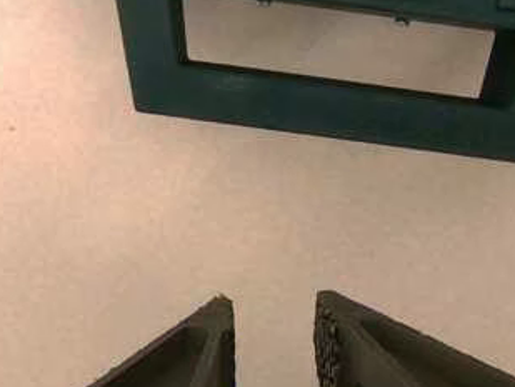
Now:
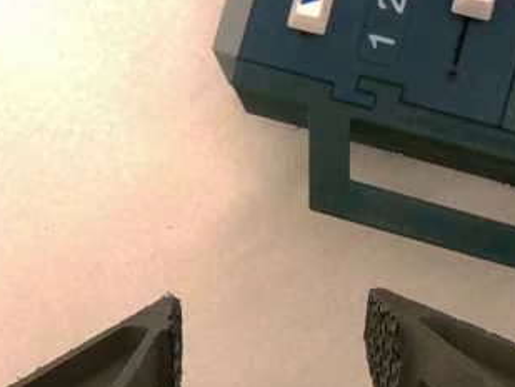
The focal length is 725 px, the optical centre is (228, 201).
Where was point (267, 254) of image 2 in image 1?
[132, 143]
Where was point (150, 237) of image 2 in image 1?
out of view
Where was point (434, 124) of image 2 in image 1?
out of view
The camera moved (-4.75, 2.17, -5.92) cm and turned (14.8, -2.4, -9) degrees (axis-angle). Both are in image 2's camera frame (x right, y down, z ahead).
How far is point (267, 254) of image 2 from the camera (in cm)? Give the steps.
Match in image 1: (132, 143)
Lens distortion: small
Without the rotation = (132, 143) rotated by (-14.8, 2.4, 9) degrees = (157, 319)
Parallax in x = 157 - 267 = -110 px
Pixels from centre = 157 - 228 = -71 px
Depth = (focal length × move right - pixels from centre × move ahead) / parallax = (725 × (-4.75) - (-71) × (-5.92)) / (-110) = (-3443.75 - 420.32) / (-110) = -3864.07 / (-110) = 35.1 cm
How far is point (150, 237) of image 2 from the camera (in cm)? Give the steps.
Match in image 1: out of view, so can't triangulate
Depth ≈ 35.8 cm
